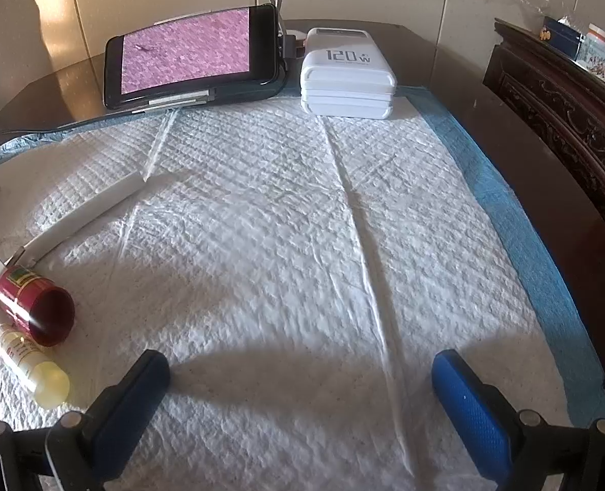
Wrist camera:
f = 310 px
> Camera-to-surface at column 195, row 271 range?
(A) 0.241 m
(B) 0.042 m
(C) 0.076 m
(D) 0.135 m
D
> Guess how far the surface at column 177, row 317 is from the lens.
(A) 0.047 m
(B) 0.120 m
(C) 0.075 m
B
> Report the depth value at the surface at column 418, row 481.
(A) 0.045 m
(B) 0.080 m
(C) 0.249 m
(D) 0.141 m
B
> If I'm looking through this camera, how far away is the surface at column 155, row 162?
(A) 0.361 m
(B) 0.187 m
B
